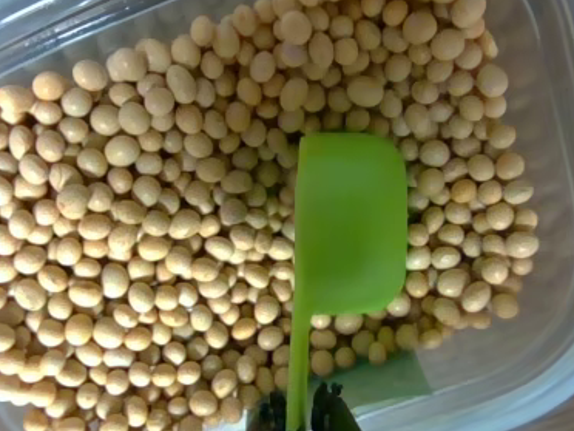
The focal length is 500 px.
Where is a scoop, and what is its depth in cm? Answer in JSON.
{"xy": [351, 187], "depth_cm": 10.2}
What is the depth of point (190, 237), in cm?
11.9
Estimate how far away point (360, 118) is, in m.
0.112
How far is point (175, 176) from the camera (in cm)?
11.6
